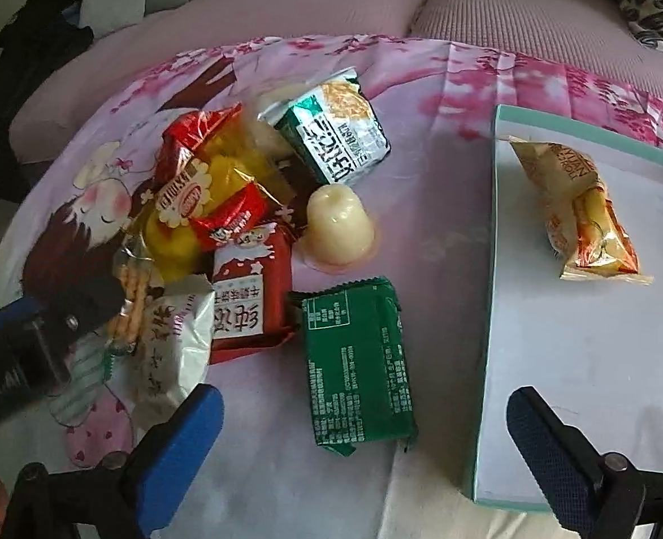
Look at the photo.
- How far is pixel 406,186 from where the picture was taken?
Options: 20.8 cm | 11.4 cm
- 20.8 cm
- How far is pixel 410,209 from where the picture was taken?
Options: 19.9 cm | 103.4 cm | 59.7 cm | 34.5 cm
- 19.9 cm
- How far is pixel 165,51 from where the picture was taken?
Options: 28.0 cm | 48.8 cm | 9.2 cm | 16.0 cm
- 48.8 cm
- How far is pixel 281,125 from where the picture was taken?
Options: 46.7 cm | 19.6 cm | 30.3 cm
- 19.6 cm
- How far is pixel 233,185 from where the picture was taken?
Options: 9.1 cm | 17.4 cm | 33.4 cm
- 17.4 cm
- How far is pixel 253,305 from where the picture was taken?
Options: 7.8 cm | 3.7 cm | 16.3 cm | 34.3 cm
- 16.3 cm
